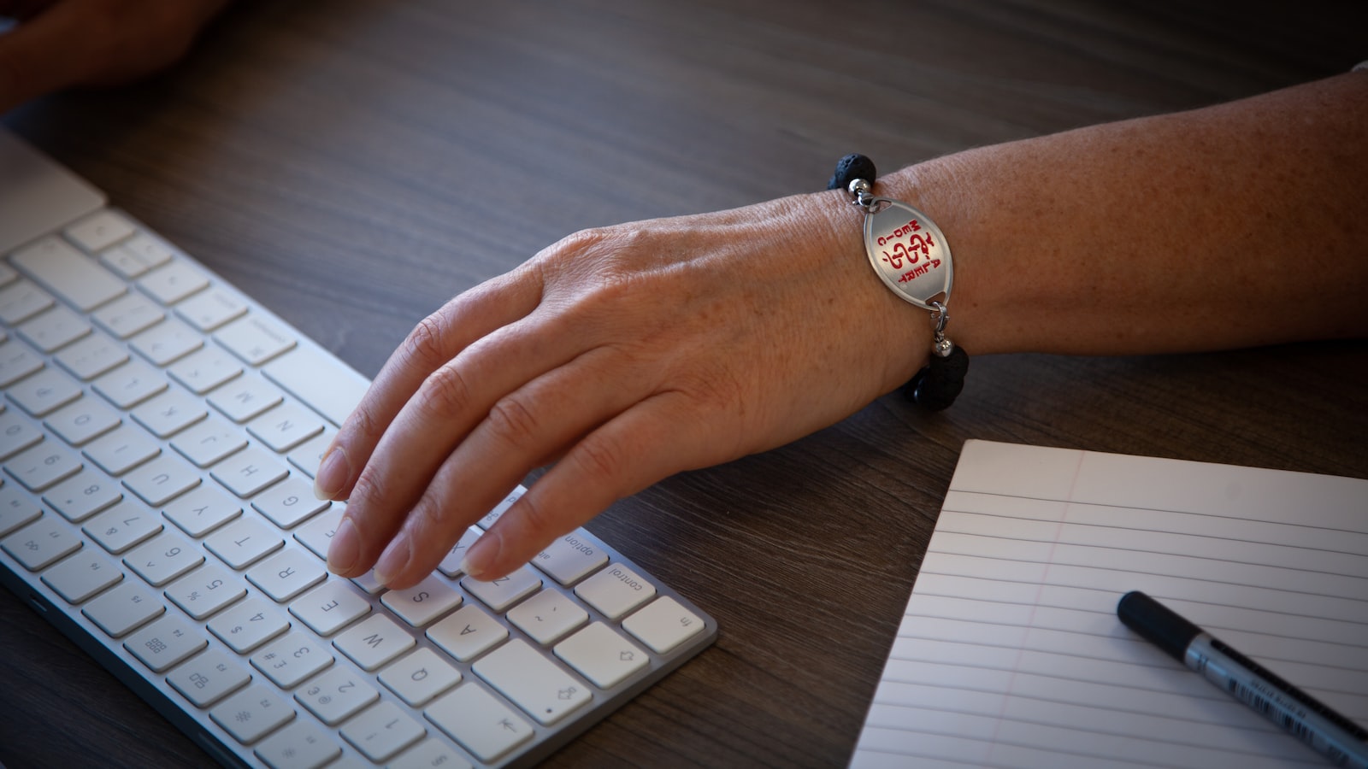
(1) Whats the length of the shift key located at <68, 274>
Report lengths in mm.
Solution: Best guess, 36 mm.
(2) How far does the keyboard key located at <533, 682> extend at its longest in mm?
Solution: Around 28 mm, longest side.
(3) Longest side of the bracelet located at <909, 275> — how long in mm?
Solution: It's 77 mm long.
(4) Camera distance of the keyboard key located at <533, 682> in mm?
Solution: Around 396 mm.
